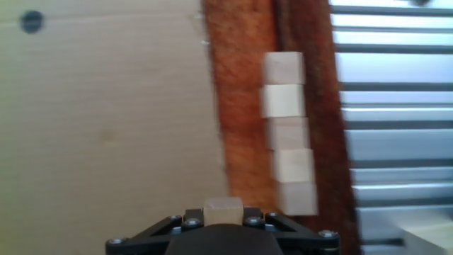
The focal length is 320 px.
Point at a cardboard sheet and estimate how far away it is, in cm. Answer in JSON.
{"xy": [110, 144], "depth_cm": 29.8}
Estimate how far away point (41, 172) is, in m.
0.29
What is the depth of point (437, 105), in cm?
34.1
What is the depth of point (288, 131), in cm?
29.3
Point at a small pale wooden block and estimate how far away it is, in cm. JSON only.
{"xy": [298, 197], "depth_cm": 29.1}
